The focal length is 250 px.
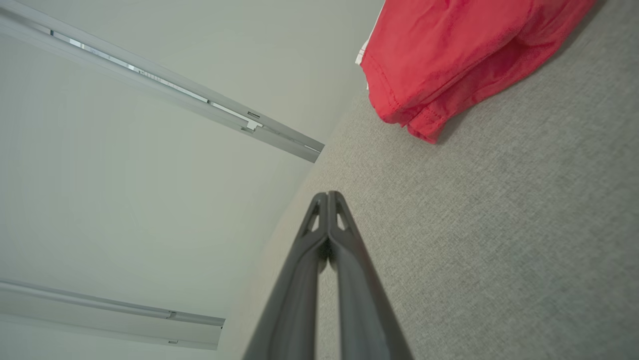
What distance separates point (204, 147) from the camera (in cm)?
66.8

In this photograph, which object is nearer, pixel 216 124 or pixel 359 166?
pixel 359 166

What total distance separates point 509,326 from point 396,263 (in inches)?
3.18

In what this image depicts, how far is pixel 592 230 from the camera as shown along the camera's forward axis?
0.10 meters

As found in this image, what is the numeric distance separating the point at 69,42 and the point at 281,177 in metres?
0.59

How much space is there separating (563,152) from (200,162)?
726 millimetres

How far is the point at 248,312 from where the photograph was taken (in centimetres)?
45.6

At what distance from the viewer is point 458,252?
0.15 m

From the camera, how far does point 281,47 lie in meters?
0.58

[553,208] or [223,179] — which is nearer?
[553,208]

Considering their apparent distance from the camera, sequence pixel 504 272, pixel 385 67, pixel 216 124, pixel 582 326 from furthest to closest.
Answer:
1. pixel 216 124
2. pixel 385 67
3. pixel 504 272
4. pixel 582 326

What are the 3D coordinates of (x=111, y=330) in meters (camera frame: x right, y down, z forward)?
(-0.771, 0.554, 0.877)

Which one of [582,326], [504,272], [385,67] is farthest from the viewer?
[385,67]

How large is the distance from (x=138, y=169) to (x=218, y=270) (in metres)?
0.43

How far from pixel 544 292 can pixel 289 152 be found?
0.65 meters

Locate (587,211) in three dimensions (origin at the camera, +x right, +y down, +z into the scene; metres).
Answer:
(0.125, 0.014, 0.108)

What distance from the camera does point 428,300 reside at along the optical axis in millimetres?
162

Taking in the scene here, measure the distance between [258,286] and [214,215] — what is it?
39.5 centimetres

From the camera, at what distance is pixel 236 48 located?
56.6 centimetres

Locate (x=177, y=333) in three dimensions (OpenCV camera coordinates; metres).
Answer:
(-0.548, 0.594, 0.941)

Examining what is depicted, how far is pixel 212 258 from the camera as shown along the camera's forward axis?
854 millimetres

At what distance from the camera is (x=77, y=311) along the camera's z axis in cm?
86.0

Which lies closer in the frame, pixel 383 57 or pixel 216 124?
pixel 383 57
